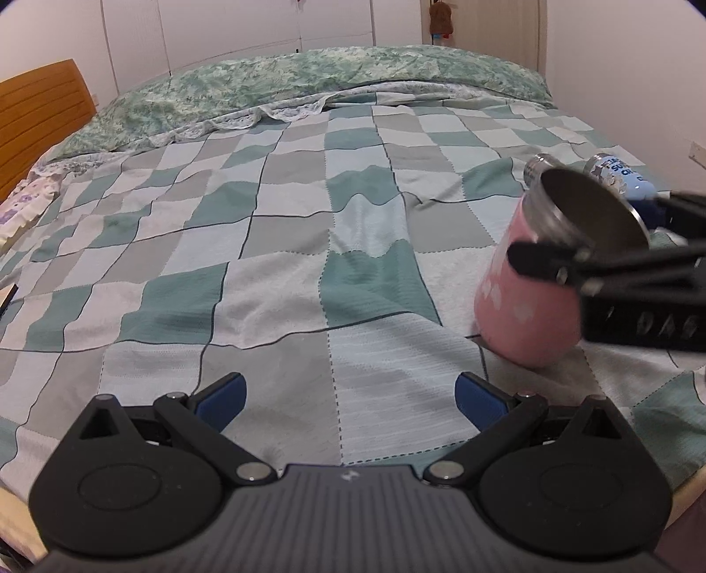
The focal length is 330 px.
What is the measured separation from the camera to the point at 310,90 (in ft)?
2.51

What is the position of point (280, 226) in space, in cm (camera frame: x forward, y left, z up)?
(36.1, 8.0, 7.6)

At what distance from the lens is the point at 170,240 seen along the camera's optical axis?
1.232 feet

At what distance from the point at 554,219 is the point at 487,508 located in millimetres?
116

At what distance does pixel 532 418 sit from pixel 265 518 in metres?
0.07

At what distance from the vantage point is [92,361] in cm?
22.6

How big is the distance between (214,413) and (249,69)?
3.562ft

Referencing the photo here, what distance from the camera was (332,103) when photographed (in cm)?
74.8

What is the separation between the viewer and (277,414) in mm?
192

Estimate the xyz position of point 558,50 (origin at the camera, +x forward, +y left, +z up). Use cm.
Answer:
(144.6, -141.6, 166.7)

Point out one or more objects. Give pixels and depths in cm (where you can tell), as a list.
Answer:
- pink steel-lined tumbler cup (534,285)
- green-and-grey checked bed quilt (282,246): 32.3 cm

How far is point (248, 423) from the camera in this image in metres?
0.19

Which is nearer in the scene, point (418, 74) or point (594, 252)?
point (594, 252)

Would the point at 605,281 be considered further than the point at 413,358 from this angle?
No

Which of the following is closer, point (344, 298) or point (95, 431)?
point (95, 431)

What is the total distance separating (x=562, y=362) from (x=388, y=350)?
13.1cm

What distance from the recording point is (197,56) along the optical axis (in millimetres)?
1482

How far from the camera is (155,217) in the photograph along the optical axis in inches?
16.81
